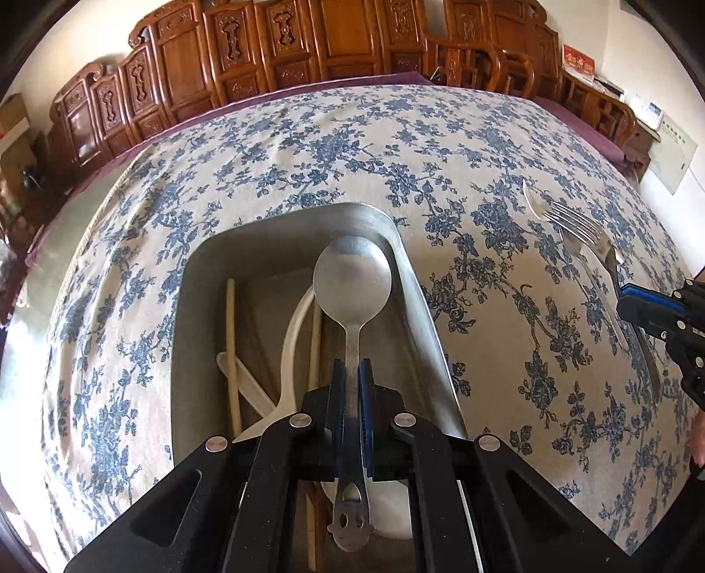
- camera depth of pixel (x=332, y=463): 2.7 in
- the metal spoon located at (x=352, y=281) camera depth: 5.6 in
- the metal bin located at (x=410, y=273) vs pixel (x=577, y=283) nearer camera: The metal bin located at (x=410, y=273)
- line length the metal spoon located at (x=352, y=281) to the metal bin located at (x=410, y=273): 1.3 in
